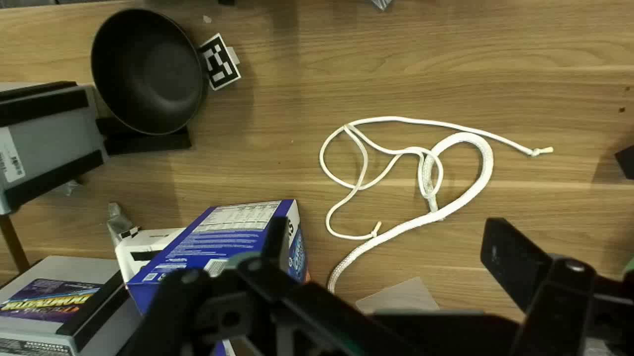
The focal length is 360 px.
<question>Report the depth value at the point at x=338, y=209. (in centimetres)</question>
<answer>around 62 cm</answer>
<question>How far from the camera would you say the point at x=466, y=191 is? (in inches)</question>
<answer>around 23 in</answer>
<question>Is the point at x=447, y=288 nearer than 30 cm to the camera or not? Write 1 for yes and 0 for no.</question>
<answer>0</answer>
